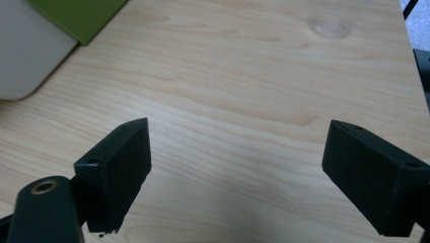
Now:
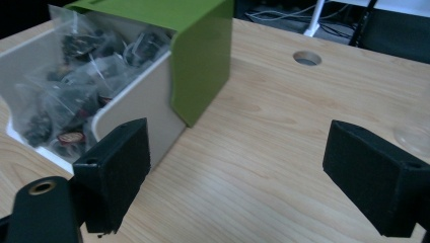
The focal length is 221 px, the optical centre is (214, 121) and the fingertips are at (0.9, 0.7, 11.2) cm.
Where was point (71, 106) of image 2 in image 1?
out of view
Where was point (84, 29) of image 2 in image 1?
out of view
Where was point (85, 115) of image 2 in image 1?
out of view
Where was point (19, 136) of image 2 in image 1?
out of view
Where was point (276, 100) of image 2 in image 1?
[187, 9]
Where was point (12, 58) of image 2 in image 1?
out of view
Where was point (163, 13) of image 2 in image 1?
out of view
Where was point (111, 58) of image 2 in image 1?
out of view
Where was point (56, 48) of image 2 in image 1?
out of view
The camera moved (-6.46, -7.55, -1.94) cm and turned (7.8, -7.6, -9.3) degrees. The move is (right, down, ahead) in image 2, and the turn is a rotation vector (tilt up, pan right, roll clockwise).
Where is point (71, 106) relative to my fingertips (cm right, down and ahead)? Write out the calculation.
Same point in image 1: out of view, so can't triangulate
Depth: about 18.4 cm
Right of the camera: about -12.1 cm
Down from the camera: about -1.3 cm
Offset = (right, down, depth) - fingertips = (-12.1, -1.3, 18.4) - (0.9, 0.7, 11.2) = (-13.0, -2.0, 7.2) cm
If I closed now, would that point be between the fingertips? no
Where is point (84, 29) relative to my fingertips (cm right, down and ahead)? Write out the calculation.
Same point in image 1: out of view, so can't triangulate
Depth: about 21.8 cm
Right of the camera = (x - centre x) * depth / focal length = (84 - 214) * 21.8 / 221 = -12.8 cm
Down from the camera = (y - centre y) * depth / focal length = (29 - 121) * 21.8 / 221 = -9.1 cm
Offset = (right, down, depth) - fingertips = (-12.8, -9.1, 21.8) - (0.9, 0.7, 11.2) = (-13.7, -9.8, 10.6) cm
If I closed now, would that point be between the fingertips? no
